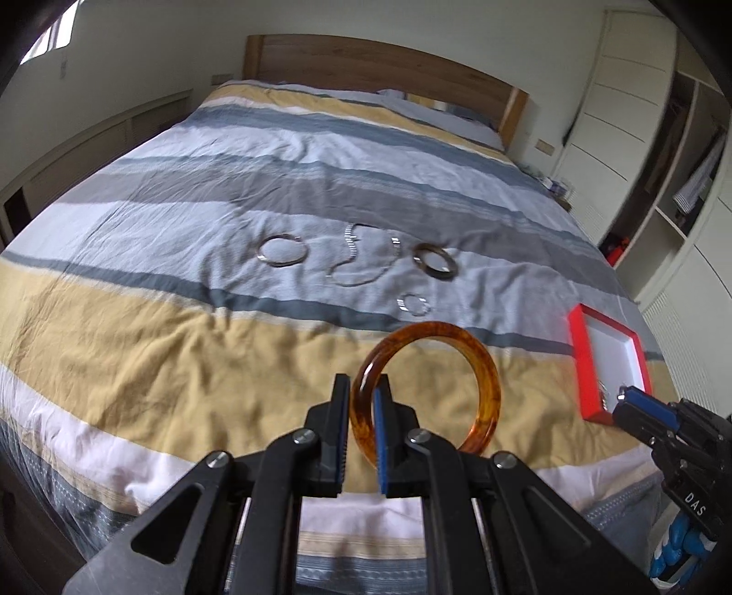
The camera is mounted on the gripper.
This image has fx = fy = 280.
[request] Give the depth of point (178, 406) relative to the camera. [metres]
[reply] 0.204
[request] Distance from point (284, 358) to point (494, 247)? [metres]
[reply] 0.437
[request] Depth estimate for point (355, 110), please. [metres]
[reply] 1.119
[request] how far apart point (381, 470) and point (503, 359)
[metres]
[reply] 0.309
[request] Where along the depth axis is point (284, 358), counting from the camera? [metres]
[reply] 0.265
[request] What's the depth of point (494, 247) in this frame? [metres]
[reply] 0.495
